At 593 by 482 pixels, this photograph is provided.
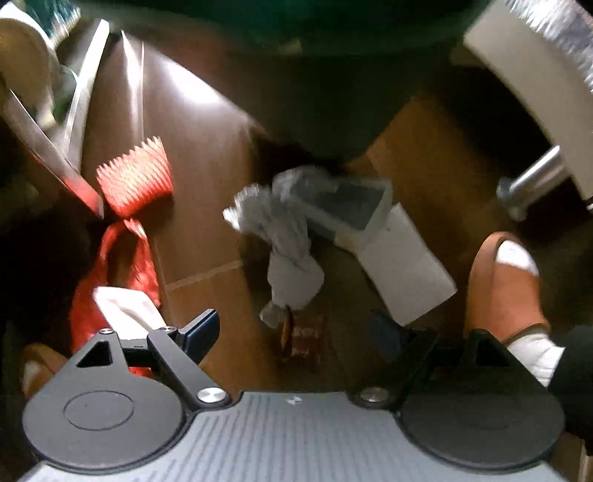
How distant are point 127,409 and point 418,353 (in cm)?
8.5

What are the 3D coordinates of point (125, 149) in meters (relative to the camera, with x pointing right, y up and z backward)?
(-0.228, 0.134, -0.310)

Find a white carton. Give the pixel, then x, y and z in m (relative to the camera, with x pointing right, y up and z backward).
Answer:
(404, 260), at (0.119, -0.013, -0.282)

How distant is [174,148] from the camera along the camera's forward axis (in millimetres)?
314

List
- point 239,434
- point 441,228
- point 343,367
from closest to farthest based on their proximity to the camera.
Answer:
point 239,434 < point 343,367 < point 441,228

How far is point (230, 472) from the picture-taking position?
0.04 meters

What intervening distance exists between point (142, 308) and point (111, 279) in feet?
0.21

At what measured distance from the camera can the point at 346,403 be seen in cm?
5.8

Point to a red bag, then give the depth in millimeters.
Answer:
[146,267], 255 millimeters

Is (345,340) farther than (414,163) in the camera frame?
No

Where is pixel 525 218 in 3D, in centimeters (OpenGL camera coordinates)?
(36.5, 4.6, -32.2)

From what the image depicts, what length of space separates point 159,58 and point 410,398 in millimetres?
595

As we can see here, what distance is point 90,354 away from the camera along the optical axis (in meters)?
0.07

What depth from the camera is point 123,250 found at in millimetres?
263

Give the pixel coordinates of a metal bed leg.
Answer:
[530,185]

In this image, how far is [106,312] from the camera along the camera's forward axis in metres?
0.20

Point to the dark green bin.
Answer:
[315,107]

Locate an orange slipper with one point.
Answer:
[500, 285]

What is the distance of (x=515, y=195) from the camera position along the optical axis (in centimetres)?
30.8

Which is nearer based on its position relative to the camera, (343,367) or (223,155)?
(343,367)

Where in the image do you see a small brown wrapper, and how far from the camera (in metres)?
(305, 341), 0.240 metres

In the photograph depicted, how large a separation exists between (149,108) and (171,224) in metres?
0.21

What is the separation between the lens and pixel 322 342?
247mm
